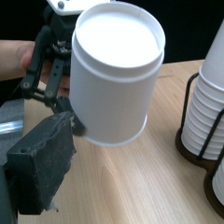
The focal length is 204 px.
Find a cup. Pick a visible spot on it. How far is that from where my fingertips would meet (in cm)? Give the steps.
Where the fingertips would meet: pixel (149, 123), depth ≈ 11.2 cm
Cup: pixel (115, 79), depth ≈ 13.5 cm
Ahead = object depth - fingertip depth = 13.5 - 11.2 = 2.3 cm
Right of the fingertips ≈ -2.1 cm
Down from the fingertips ≈ -2.8 cm
Total distance = √(ahead² + right² + down²) = √(2.3² + (-2.1)² + (-2.8)²) = 4.2 cm
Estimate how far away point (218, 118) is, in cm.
28.0
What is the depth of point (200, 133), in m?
0.319
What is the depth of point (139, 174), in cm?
32.7
